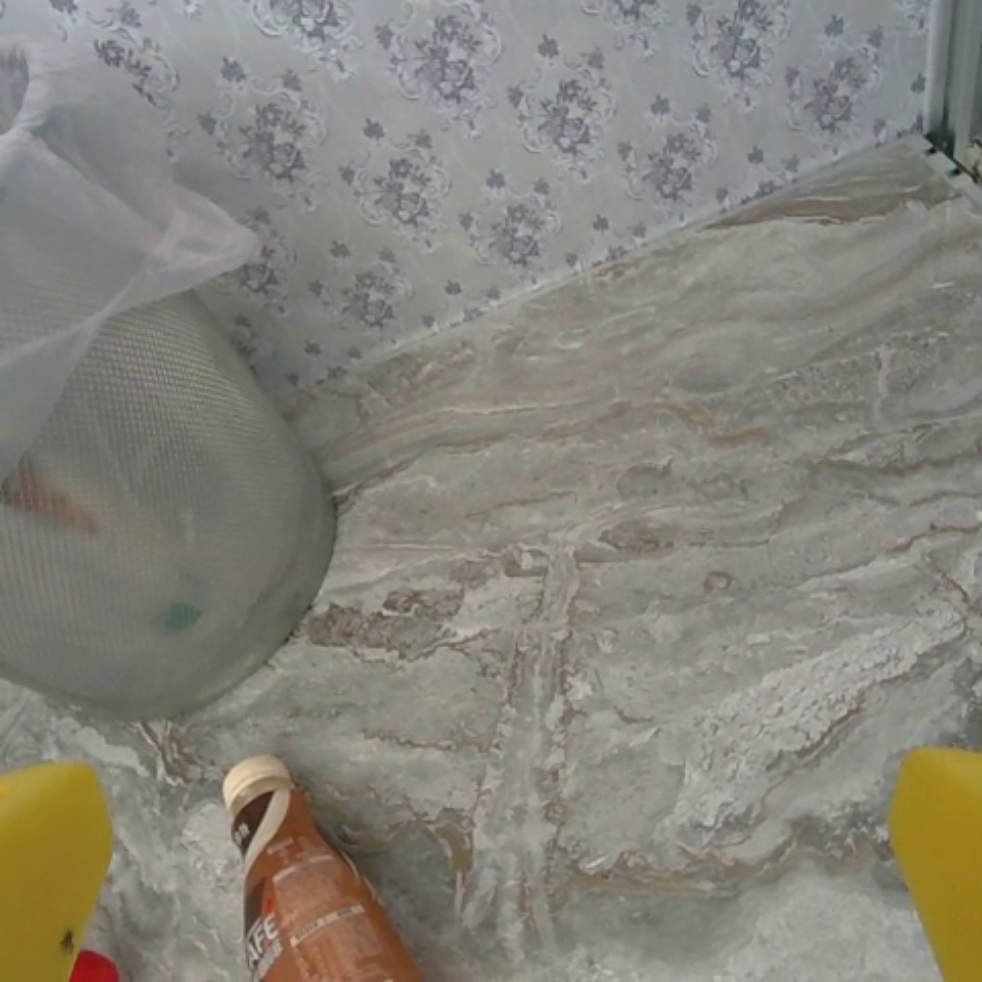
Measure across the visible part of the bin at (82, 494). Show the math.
Real span: about 32.4 cm
Opposite edges: (83, 62), (83, 704)
Span in pixels = 704 - 62 = 642 px
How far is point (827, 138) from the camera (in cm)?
55.3
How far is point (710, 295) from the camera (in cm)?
51.3
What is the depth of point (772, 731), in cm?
34.9
